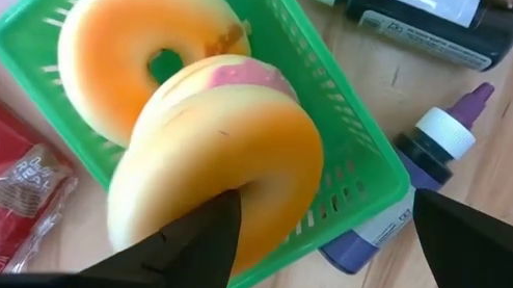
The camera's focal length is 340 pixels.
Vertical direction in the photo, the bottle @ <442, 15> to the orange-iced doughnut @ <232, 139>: down.
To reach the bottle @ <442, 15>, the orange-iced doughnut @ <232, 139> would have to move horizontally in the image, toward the right.
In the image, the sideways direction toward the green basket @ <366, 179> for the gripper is right.
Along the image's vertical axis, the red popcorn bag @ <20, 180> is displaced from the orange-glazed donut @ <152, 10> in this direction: down.
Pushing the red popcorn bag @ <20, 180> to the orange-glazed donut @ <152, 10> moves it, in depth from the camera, closer
